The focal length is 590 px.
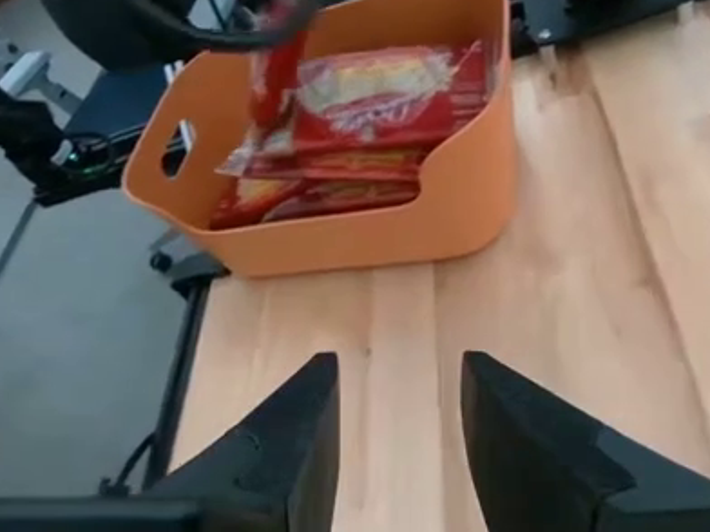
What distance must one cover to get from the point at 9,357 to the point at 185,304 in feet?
6.060

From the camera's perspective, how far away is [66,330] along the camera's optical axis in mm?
1969

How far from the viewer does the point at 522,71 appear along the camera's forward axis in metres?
0.512

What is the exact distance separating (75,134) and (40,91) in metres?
1.016

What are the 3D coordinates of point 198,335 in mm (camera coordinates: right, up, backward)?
(-128, -57, -477)

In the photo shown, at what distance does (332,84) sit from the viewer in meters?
0.425

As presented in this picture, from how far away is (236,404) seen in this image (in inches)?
16.49

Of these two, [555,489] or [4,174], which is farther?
[4,174]

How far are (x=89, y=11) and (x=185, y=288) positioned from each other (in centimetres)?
112.6

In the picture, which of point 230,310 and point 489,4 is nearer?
point 489,4

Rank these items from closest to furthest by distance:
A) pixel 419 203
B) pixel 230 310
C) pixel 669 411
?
pixel 669 411
pixel 419 203
pixel 230 310

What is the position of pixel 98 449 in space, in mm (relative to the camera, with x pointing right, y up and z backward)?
(-708, -508, -1595)

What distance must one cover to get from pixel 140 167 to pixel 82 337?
1.672 m

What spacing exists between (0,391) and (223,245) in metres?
1.872

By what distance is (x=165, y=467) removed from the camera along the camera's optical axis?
0.408 metres

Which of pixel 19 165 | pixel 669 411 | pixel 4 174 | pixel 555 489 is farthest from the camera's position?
pixel 4 174

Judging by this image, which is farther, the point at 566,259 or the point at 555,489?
the point at 566,259

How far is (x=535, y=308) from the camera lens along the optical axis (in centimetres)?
37.1

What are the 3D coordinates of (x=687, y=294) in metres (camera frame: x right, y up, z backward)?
(0.192, -0.016, -0.338)

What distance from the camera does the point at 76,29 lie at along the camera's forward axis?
4.618ft

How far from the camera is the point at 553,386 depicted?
1.103 feet

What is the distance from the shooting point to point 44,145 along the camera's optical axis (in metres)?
0.638

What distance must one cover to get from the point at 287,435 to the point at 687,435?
11.49 inches
